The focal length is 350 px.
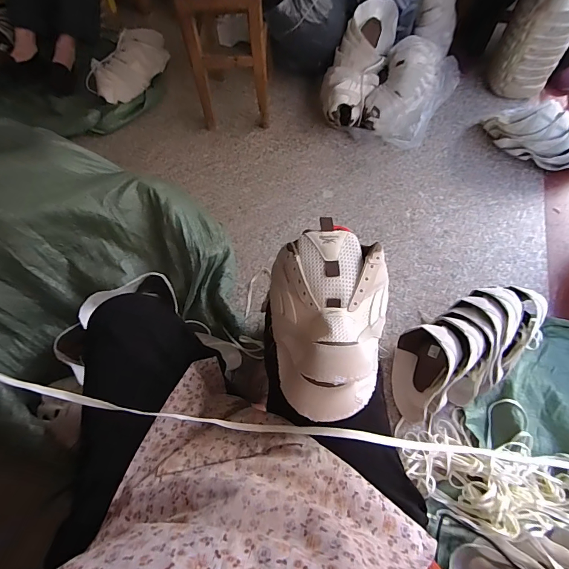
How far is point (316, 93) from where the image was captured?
1275 mm

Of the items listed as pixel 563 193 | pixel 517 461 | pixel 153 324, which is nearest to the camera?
pixel 153 324

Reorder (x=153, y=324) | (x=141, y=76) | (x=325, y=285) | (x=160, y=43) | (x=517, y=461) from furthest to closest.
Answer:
(x=160, y=43)
(x=141, y=76)
(x=517, y=461)
(x=153, y=324)
(x=325, y=285)

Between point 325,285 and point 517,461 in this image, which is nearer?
point 325,285

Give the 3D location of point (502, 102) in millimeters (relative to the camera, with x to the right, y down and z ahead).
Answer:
(796, -666, 1284)

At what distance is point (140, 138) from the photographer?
3.872ft

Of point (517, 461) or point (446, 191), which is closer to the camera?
point (517, 461)

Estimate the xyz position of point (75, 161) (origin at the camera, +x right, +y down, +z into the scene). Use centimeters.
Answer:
(-48.0, -28.2, 80.5)

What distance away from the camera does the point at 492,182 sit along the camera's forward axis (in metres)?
1.088

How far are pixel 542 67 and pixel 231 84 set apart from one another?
3.478 feet

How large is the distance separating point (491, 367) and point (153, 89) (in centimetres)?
134.3

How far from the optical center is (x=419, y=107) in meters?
1.086

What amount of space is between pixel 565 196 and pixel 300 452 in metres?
1.184

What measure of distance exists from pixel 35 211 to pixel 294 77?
1.032m

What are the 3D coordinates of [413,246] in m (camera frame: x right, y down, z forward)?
(0.363, -0.106, 0.988)

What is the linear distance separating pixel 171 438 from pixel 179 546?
0.207 meters

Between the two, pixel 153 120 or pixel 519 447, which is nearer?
pixel 519 447

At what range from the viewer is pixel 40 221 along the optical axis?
72.3 cm

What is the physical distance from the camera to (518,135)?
1059mm

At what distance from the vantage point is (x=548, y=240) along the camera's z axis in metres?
0.995

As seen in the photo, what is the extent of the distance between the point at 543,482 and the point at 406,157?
0.924 metres

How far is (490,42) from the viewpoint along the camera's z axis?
124.2 centimetres

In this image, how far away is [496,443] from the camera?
74.4 centimetres
